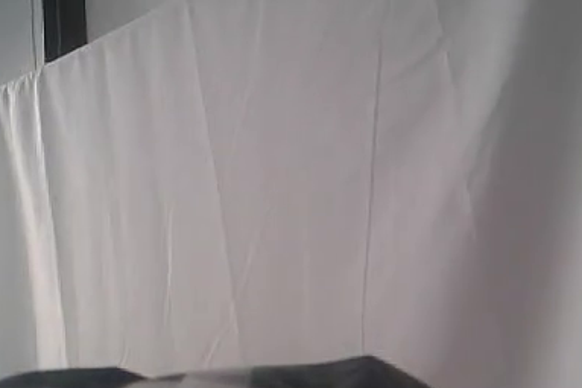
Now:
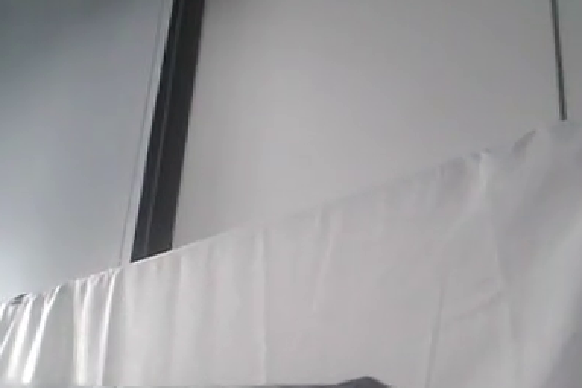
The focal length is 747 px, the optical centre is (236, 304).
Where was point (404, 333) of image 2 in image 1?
[348, 99]
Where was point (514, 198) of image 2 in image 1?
out of view
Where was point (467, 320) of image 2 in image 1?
[408, 75]
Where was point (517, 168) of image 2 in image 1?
out of view
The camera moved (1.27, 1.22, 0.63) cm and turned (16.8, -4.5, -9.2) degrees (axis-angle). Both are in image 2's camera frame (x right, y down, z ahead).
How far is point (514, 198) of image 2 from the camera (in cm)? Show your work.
In image 1: out of view, so can't triangulate
Depth by eye ≈ 63.8 cm
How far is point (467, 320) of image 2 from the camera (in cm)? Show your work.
In image 1: (408, 75)
Lens distortion: small
Without the rotation = (408, 75) rotated by (-16.8, 4.5, 9.2) degrees = (480, 332)
Disparity in x = 480 - 467 = 13 px
Pixels from centre = 480 - 236 = 244 px
Depth = (focal length · move right - pixels from centre · move ahead) / disparity = (747 · 1.27 - 244 · 0.63) / 13 = (948.69 - 153.72) / 13 = 794.97 / 13 = 61.2 cm
